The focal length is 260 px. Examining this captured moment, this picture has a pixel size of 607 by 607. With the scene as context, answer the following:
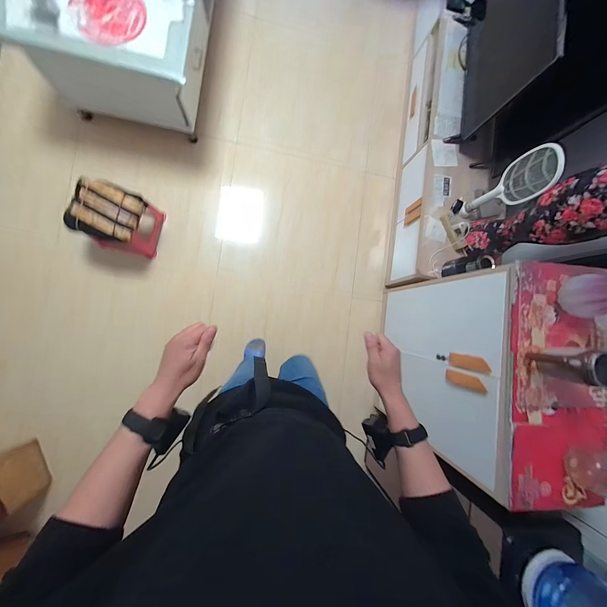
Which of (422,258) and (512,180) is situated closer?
(512,180)

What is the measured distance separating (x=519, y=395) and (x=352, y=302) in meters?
0.953

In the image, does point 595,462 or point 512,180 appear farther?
point 512,180

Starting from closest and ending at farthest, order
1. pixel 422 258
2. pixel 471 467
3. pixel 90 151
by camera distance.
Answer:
1. pixel 471 467
2. pixel 422 258
3. pixel 90 151

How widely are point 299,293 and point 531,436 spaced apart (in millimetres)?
1093

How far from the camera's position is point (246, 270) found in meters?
1.438

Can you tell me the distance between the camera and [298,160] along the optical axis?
1.521m

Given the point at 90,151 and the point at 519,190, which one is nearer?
the point at 519,190

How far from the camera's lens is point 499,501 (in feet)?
2.411

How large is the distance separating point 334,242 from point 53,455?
1835mm

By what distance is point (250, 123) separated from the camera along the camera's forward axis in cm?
148.6

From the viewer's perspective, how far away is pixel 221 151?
57.88 inches

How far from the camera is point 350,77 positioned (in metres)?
1.496

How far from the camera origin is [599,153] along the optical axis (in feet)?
2.583

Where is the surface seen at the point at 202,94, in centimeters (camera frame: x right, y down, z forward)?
(-55.8, -114.8, 142.3)

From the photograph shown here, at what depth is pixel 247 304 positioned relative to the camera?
1.444 meters

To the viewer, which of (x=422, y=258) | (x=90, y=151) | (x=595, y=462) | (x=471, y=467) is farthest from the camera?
(x=90, y=151)

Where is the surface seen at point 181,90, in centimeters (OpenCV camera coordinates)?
(-54.1, -95.0, 115.1)

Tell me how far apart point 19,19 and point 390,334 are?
189.3 cm

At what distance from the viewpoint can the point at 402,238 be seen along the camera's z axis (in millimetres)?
1428

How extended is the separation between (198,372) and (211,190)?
4.350 ft

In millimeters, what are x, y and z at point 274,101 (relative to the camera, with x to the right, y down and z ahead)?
(-170, -1184, 1516)

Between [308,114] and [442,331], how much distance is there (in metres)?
1.432
